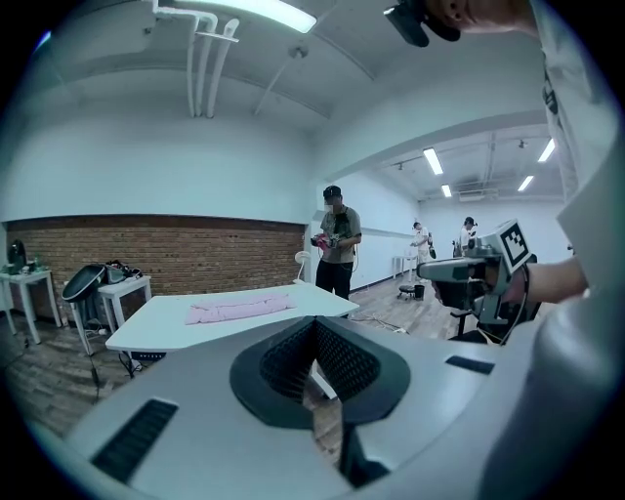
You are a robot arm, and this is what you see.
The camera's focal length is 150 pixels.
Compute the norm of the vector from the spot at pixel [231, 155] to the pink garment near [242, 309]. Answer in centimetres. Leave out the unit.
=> 186.8
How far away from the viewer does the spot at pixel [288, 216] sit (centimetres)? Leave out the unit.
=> 211.8
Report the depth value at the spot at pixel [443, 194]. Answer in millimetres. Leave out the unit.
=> 4456
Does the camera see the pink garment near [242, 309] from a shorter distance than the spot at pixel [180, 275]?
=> Yes.
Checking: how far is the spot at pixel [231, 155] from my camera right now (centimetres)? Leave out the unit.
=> 158.1
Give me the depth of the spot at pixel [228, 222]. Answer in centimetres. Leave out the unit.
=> 172.8
